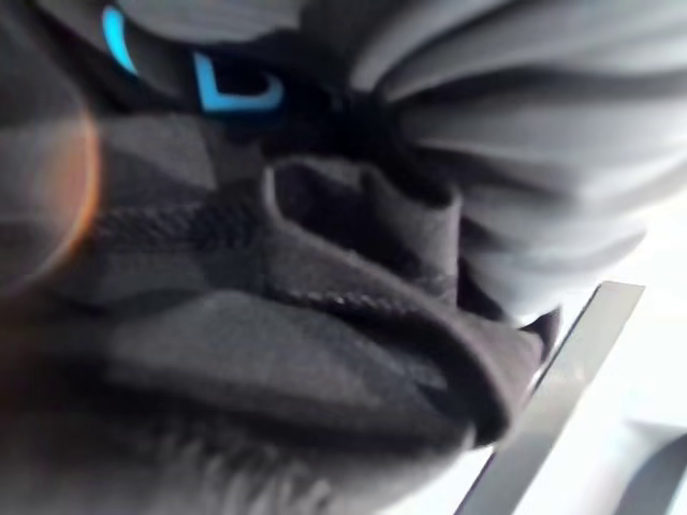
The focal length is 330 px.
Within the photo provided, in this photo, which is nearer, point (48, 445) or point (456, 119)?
point (48, 445)

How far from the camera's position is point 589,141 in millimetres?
53

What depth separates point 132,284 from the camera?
62mm

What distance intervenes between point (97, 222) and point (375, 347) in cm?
6.1

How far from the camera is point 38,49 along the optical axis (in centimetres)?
8.2

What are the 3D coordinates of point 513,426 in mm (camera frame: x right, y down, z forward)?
(29, 27, 60)

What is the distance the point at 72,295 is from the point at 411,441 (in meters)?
0.065

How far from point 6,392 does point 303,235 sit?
0.153 feet

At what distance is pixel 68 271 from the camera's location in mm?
64

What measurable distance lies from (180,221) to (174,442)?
0.139ft

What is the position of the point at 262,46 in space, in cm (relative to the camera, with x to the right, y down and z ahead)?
(-1.9, -5.1, 7.4)

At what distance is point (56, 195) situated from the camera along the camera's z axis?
71mm

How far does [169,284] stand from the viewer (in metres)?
0.063

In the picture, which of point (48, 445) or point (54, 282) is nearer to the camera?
point (48, 445)

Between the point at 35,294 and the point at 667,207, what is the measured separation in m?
0.120

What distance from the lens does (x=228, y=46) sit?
0.077m

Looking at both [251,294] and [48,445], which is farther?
[251,294]

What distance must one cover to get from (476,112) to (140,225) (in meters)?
0.067

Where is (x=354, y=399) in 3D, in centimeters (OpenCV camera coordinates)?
(0.1, 2.0, 5.5)

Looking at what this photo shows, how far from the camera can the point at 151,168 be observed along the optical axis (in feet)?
0.244

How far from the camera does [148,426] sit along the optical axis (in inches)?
1.67
